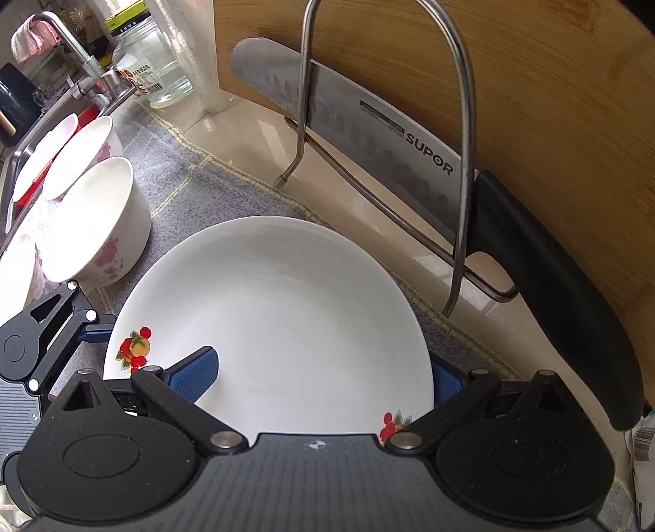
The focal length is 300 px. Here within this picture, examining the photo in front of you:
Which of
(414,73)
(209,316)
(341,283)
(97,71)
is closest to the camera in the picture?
(414,73)

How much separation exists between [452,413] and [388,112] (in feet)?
0.34

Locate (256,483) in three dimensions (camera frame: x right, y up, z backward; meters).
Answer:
(-0.011, -0.035, -0.044)

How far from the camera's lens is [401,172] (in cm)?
12.2

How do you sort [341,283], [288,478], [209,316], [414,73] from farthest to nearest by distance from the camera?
[209,316] > [341,283] > [414,73] > [288,478]

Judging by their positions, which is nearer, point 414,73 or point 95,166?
point 414,73

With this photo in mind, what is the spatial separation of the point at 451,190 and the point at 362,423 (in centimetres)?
11.3

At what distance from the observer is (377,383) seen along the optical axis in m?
0.14

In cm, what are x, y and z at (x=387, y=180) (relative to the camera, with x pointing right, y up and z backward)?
(3.2, 4.7, -13.5)

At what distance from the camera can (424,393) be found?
113 mm

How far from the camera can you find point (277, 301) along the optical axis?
0.556 feet

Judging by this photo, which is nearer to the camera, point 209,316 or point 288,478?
point 288,478

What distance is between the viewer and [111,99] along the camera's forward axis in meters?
0.38

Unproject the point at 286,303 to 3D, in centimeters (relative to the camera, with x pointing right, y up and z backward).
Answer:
(-1.8, -1.3, -16.8)

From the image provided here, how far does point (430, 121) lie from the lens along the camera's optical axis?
99 millimetres

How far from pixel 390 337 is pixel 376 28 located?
132 mm

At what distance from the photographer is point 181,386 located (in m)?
0.10

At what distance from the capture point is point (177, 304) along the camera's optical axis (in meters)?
0.17

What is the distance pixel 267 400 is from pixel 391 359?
2.75 inches

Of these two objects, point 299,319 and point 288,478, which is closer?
point 288,478

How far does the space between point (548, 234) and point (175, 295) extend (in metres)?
0.19

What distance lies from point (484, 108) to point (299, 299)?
0.420 feet

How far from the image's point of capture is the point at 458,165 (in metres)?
0.09
